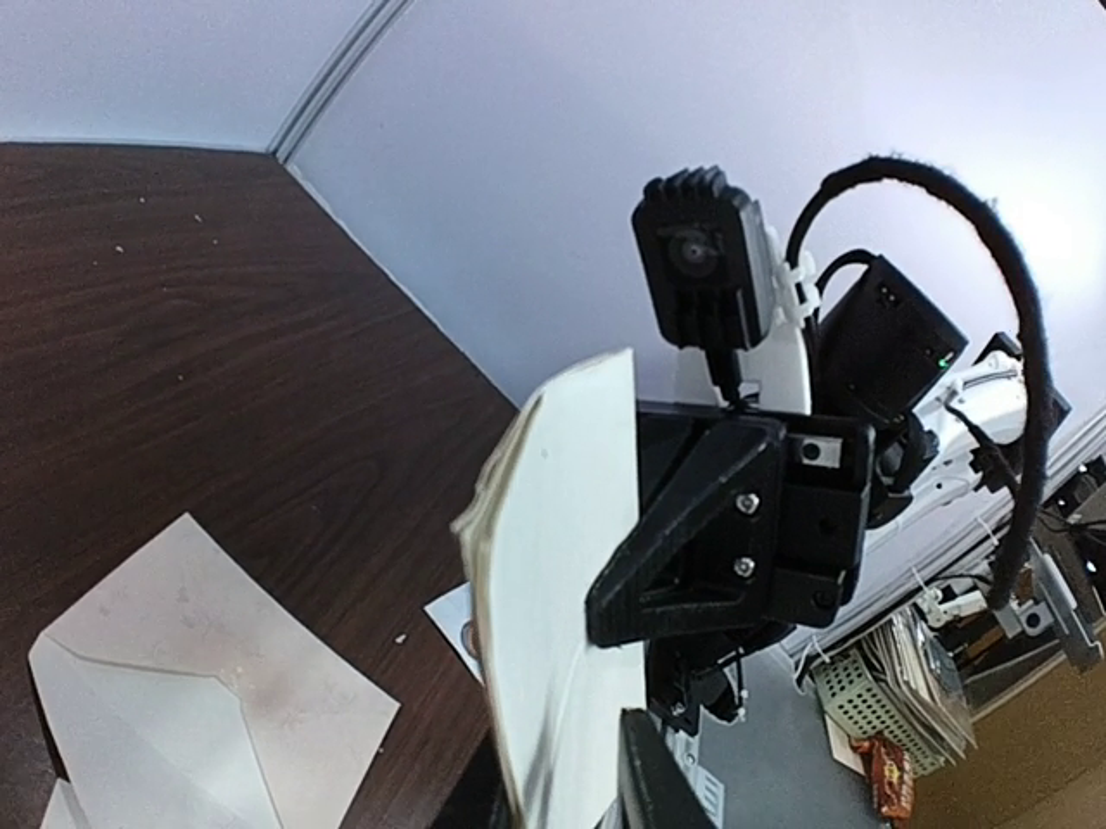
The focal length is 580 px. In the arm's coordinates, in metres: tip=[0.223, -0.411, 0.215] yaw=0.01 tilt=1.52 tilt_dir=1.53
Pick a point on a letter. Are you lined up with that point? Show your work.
Letter: pixel (553, 570)
Spot straight below the gripper: (560, 742)
Offset right in the picture ≈ -0.018 m
Offset up in the picture ≈ 0.019 m
Picture right, in the arm's axes = (cos(yaw), sin(yaw)) = (cos(0.01), sin(0.01)) = (1.000, 0.010)
Picture up, in the arm's axes = (-sin(yaw), cos(yaw)) = (-0.010, 1.000)
Move = offset right × picture right + offset up × picture up = -0.018 × (1.000, 0.010) + 0.019 × (-0.010, 1.000) = (-0.018, 0.019) m
Goal = tip + move = (0.223, -0.411) + (-0.018, 0.019) = (0.205, -0.392) m
Distance to move = √((-0.018)² + 0.019²) = 0.026 m
Lined up (within 0.02 m)? 0.026 ≥ 0.02, so no
